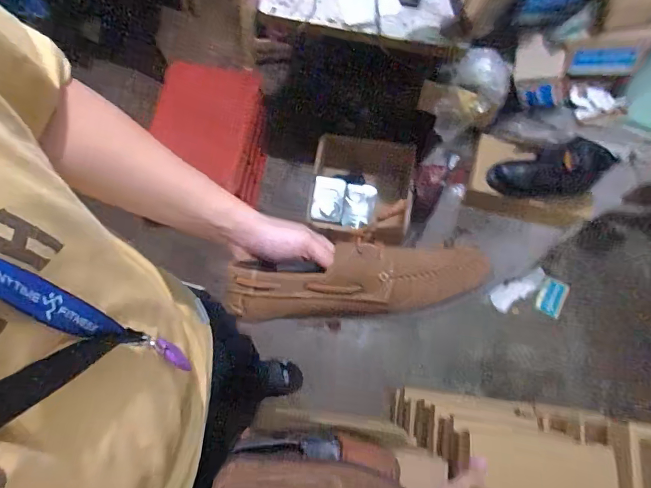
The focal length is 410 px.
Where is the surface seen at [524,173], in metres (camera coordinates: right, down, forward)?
(0.514, -0.181, 1.062)

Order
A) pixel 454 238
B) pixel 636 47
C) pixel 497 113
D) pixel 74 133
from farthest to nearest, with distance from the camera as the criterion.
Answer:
1. pixel 454 238
2. pixel 497 113
3. pixel 636 47
4. pixel 74 133

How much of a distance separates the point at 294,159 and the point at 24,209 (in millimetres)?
1515

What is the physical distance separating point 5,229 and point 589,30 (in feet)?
3.721

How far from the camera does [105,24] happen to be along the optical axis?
1.526 m

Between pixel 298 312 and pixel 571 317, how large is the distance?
1.350 metres

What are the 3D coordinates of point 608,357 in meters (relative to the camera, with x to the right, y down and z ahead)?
(0.904, 0.363, 1.318)

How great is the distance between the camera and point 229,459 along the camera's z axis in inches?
23.99

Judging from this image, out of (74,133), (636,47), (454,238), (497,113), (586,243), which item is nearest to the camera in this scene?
(74,133)

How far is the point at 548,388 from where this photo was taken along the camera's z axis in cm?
135.3

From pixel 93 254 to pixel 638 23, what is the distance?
1135 millimetres

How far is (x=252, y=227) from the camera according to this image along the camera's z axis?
445 millimetres

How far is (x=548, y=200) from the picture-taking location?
1073 mm

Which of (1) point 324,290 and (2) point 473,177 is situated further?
(2) point 473,177

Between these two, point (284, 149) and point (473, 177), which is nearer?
point (473, 177)

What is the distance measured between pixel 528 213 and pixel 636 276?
0.605 meters

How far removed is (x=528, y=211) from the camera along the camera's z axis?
3.763 ft

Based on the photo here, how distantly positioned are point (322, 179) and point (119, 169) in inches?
40.28

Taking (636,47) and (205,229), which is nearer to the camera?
(205,229)

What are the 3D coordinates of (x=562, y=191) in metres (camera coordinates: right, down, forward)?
(0.596, -0.132, 1.038)

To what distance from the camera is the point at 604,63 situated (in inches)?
38.66

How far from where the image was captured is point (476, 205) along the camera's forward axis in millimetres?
1232

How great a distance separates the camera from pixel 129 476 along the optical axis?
31.2 centimetres
